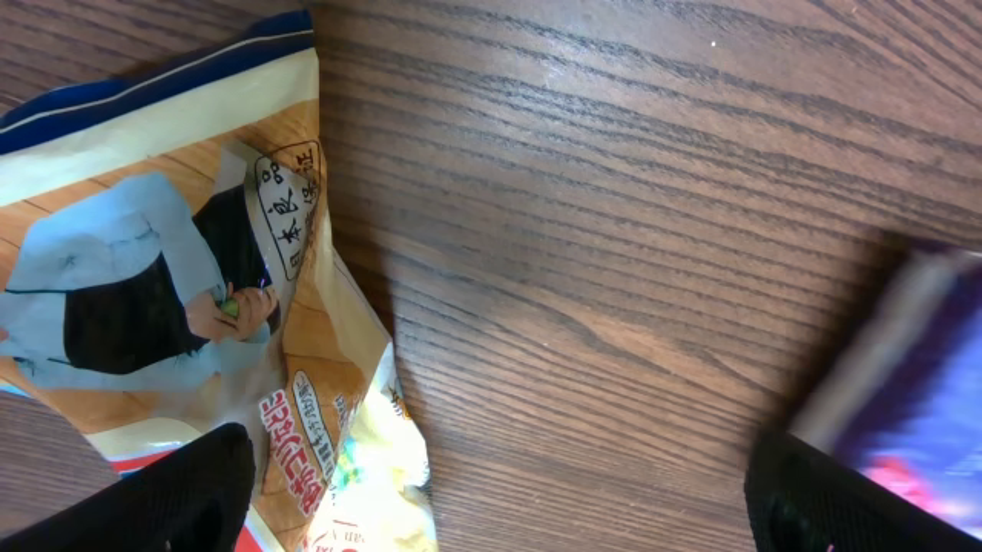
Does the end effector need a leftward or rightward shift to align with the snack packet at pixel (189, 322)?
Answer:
left
